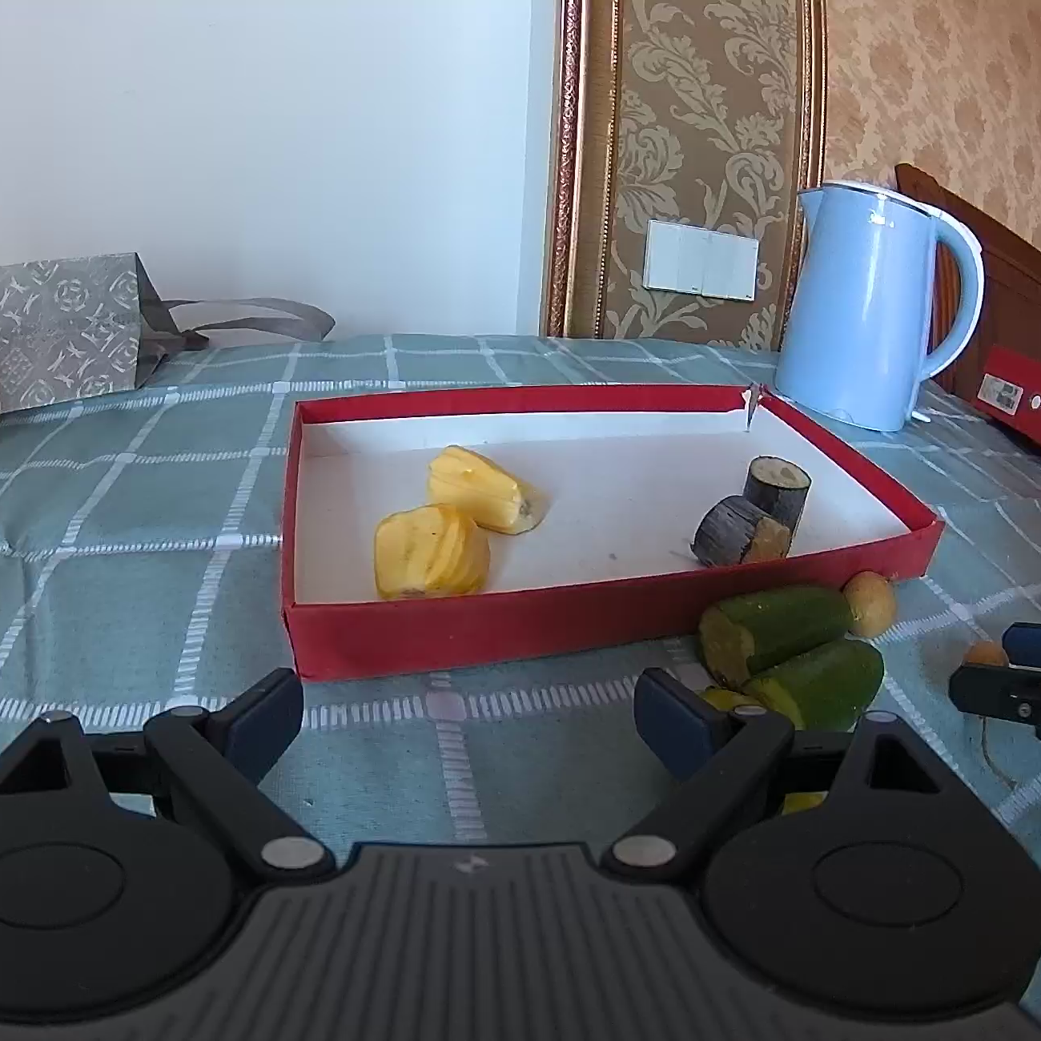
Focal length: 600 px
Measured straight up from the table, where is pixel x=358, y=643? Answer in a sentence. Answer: Its height is 2.0 cm.
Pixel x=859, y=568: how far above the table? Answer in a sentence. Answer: It's 2.3 cm up.
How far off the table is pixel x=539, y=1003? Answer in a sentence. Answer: Its height is 9.7 cm.
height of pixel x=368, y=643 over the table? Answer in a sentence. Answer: It's 2.0 cm up.
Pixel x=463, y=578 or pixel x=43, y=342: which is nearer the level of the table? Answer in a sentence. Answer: Pixel x=463, y=578 is lower.
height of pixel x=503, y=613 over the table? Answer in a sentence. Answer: Its height is 2.8 cm.
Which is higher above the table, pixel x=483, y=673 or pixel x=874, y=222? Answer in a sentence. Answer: Pixel x=874, y=222 is higher.
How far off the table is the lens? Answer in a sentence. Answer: The camera is at 15.0 cm.
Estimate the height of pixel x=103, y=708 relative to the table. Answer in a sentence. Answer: It's 0.0 cm up.
